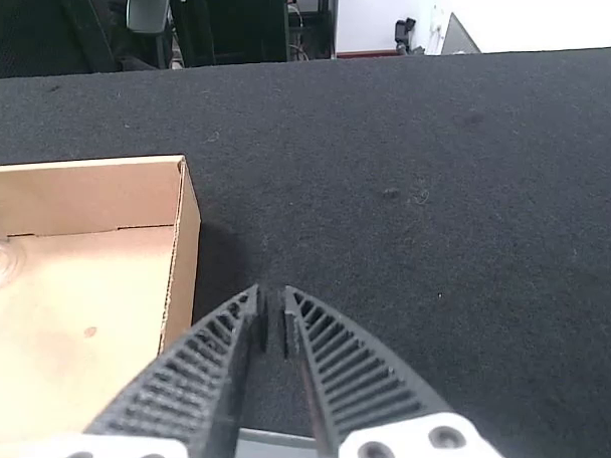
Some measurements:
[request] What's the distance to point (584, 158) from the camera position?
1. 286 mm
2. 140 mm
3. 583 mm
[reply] 1
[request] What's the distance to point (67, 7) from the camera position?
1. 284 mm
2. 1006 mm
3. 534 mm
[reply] 3
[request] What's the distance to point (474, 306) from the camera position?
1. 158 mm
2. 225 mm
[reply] 2
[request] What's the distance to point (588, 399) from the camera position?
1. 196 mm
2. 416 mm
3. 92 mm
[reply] 1
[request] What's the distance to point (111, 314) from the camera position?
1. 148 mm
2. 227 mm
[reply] 2
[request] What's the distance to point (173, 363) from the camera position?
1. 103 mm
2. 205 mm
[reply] 1
